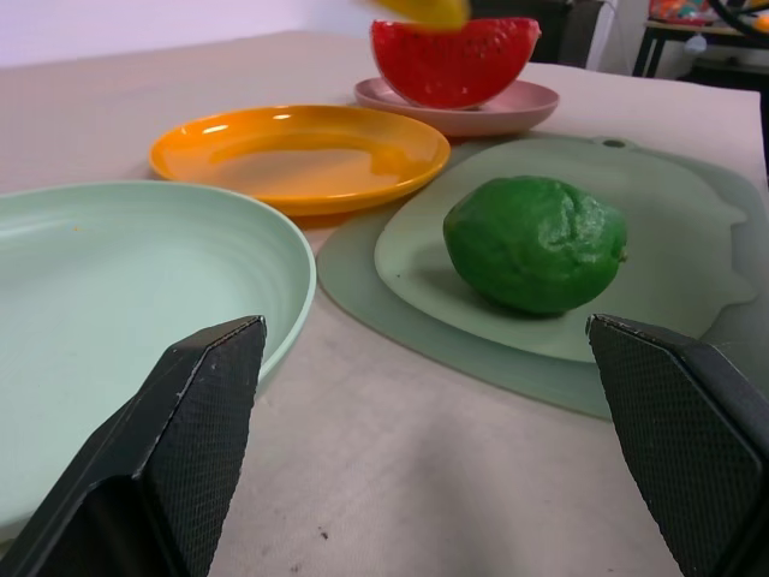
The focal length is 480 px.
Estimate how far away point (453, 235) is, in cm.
18.0
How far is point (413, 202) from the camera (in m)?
0.271
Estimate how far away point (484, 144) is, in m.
0.382
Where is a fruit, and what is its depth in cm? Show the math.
Pixel: (537, 244)
Edges: (456, 205), (609, 282)
Span in pixels = √((609 - 456)² + (282 - 205)²) = 171 px
Actual span ≈ 6.3 cm
Distance = focal length × actual span / span in pixels = 480 × 6.3 / 171 = 17.7 cm
